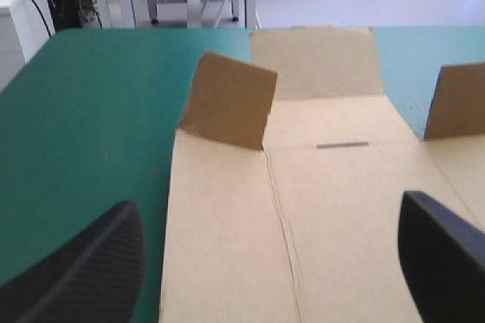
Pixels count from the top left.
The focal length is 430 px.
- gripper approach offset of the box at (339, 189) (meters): 0.267
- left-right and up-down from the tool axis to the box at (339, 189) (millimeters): 73 right, 146 down
